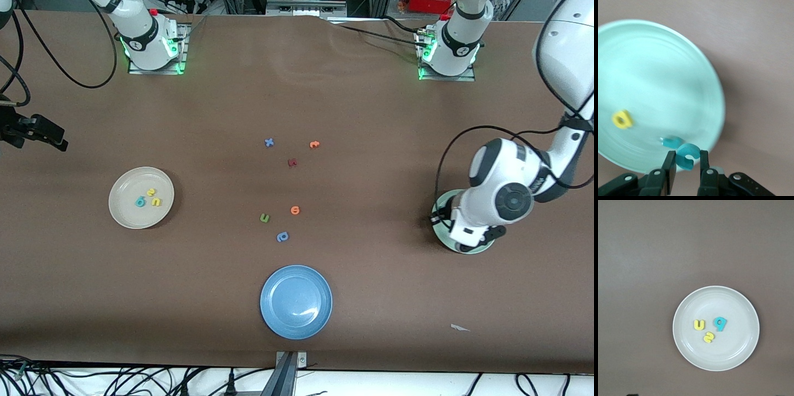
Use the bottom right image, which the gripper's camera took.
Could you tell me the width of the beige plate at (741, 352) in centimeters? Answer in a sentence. The real width of the beige plate at (741, 352) is roughly 20.0 centimeters.
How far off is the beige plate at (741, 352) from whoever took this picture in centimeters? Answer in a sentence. The beige plate at (741, 352) has a depth from the camera of 54.2 centimeters.
